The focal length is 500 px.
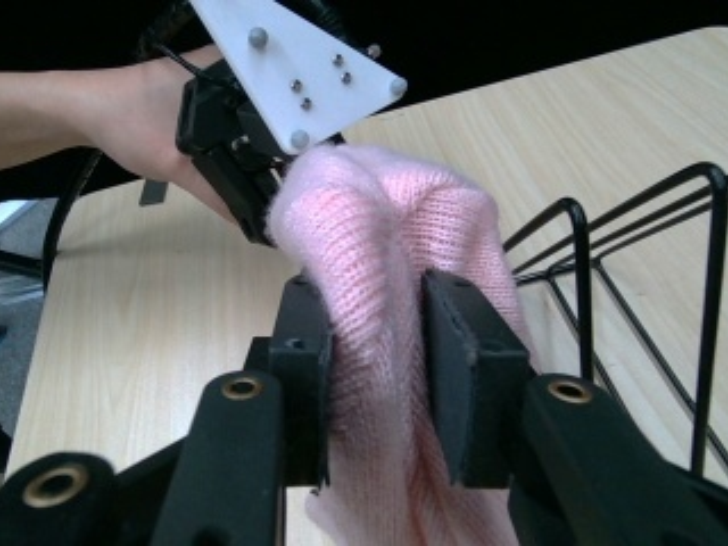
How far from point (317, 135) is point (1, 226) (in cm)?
160.6

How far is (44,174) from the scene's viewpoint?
3.743 ft

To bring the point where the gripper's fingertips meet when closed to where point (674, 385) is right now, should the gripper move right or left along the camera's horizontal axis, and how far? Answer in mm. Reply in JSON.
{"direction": "right", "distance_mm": 159}

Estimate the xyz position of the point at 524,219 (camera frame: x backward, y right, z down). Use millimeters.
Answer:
(-343, 108, -36)

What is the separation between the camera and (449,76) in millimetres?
1142

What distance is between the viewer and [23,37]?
86.3cm

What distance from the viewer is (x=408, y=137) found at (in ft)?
1.350

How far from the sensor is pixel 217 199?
252 mm

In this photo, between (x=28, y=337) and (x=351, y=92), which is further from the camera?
(x=28, y=337)

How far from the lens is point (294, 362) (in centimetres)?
7.1

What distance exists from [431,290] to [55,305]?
1.185 feet

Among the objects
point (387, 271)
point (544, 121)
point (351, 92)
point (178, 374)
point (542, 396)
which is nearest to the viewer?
point (542, 396)

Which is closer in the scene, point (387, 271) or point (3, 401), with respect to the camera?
point (387, 271)

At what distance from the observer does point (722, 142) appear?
0.367m

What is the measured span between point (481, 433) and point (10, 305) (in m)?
1.510

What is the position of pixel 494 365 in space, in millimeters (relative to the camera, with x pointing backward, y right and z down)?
(-72, 18, 13)

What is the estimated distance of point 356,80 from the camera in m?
0.188

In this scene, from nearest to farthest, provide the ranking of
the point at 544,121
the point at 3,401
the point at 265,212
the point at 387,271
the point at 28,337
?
the point at 387,271 < the point at 265,212 < the point at 544,121 < the point at 3,401 < the point at 28,337

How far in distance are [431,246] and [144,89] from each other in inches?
7.91

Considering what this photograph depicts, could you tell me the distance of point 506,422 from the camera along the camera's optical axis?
2.92 inches

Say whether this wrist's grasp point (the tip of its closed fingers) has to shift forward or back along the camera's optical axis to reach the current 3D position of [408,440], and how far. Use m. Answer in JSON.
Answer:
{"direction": "back", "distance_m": 0.026}

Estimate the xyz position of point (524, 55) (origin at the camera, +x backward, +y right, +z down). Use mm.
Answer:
(-1166, 367, -501)

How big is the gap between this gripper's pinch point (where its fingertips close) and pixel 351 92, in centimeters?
10.6

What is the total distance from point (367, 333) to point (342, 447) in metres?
0.020

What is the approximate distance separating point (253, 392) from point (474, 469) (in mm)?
36

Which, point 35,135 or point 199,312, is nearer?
point 35,135

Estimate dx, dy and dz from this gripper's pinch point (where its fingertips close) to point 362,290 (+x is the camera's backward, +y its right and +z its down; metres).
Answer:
(0.027, -0.001, -0.004)
